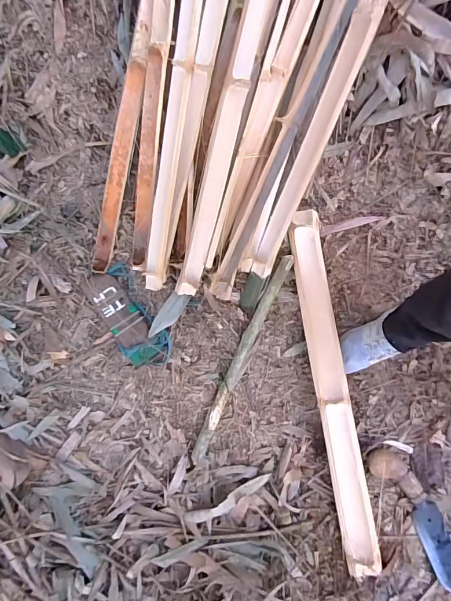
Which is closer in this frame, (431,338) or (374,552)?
(431,338)

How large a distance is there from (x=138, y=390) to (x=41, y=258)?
405 millimetres

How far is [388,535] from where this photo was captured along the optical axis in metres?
0.932

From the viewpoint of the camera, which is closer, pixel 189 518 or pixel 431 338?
pixel 431 338

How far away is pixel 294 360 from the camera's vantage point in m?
0.975

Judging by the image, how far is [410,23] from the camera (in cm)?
73.5

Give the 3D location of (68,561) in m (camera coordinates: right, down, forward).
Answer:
(-0.386, 0.640, 0.936)

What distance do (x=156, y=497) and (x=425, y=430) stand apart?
2.313 ft

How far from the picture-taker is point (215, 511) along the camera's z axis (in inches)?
36.75

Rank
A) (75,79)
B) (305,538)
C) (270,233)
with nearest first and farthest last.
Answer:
(270,233), (75,79), (305,538)

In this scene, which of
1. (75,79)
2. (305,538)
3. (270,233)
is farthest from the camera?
(305,538)

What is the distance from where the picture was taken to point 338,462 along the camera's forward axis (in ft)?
2.878

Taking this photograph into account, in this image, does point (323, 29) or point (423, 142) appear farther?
point (423, 142)

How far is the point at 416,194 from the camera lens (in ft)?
2.971

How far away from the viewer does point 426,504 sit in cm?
93.7

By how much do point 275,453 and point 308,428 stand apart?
0.351 ft

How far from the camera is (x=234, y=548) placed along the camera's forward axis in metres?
0.944

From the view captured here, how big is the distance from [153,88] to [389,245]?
661mm

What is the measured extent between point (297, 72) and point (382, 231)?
424mm

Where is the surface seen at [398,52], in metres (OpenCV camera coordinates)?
(0.358, -0.514, 0.769)

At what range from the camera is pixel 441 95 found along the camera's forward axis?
0.803 m

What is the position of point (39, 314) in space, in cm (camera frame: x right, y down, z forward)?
(-46.1, 3.3, 92.3)

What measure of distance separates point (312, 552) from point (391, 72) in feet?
3.661
